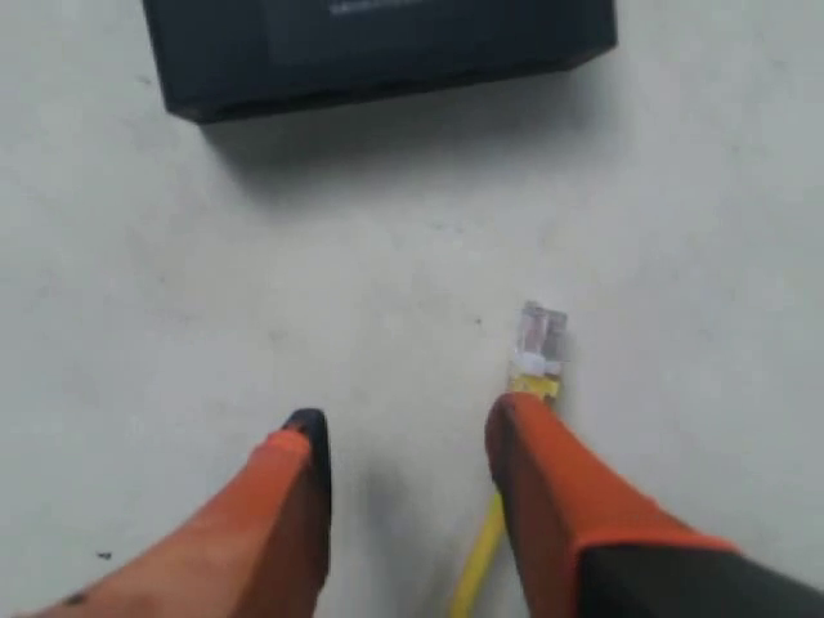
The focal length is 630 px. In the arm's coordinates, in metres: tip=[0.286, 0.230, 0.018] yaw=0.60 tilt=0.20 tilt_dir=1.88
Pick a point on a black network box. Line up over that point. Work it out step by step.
Black network box: at (236, 58)
Where the gripper would land: (406, 402)
Error right in the image ≈ -0.033 m
Error up in the image ≈ 0.074 m
Image right, in the arm's axes = (cos(yaw), sin(yaw)) = (cos(0.60), sin(0.60)) = (0.825, 0.565)
Image up, in the arm's axes = (-sin(yaw), cos(yaw)) = (-0.565, 0.825)
Move = error right × image right + error up × image up = -0.033 × (0.825, 0.565) + 0.074 × (-0.565, 0.825) = (-0.069, 0.042) m
Target = tip + move = (0.286, 0.230) + (-0.069, 0.042) = (0.217, 0.272) m
Length of the move = √((-0.069)² + 0.042²) = 0.081 m
Lined up before the move (within 0.02 m)? 0.081 ≥ 0.02, so no
